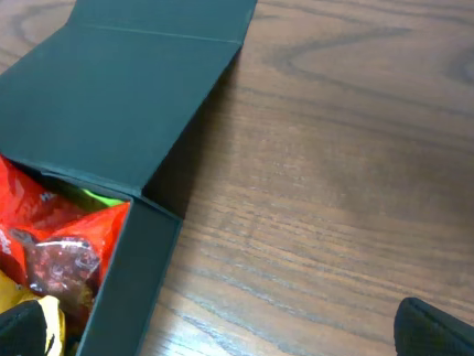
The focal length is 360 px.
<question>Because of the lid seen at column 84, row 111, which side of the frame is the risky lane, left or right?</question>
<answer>left</answer>
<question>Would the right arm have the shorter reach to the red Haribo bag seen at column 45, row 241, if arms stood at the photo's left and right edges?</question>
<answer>no</answer>
